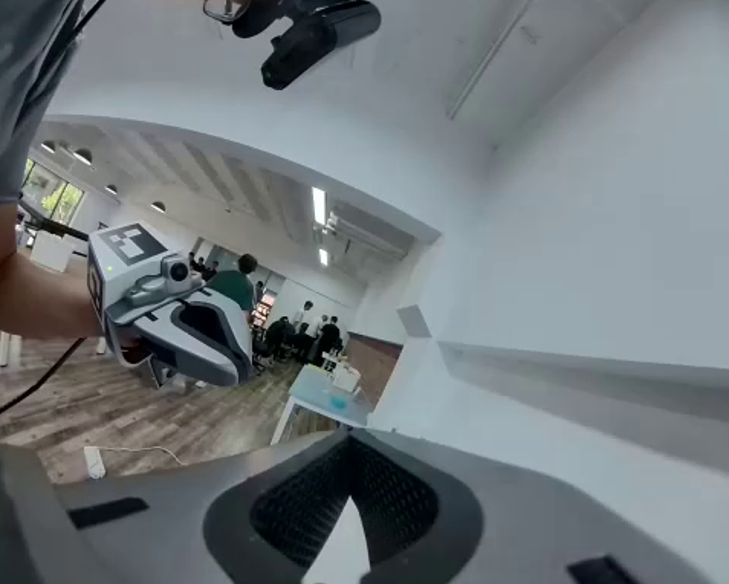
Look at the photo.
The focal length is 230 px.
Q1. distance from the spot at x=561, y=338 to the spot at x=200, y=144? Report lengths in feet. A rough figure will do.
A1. about 8 ft

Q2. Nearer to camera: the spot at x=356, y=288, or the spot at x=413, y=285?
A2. the spot at x=413, y=285

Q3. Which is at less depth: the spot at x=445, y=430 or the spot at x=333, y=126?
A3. the spot at x=445, y=430

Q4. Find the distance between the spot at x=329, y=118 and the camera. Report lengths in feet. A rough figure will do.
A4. about 5 ft

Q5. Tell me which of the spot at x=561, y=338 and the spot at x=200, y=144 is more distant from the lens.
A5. the spot at x=200, y=144

